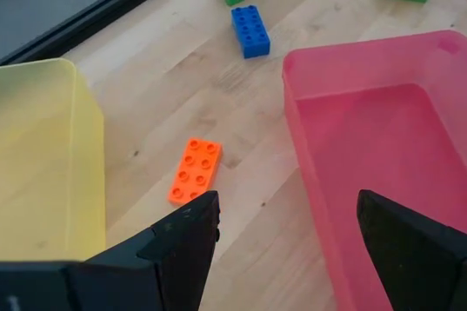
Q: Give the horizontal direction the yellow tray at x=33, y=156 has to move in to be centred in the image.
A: right
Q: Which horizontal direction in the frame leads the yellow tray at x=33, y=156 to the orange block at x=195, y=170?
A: right
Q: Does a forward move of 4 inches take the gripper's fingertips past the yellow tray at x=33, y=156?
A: no
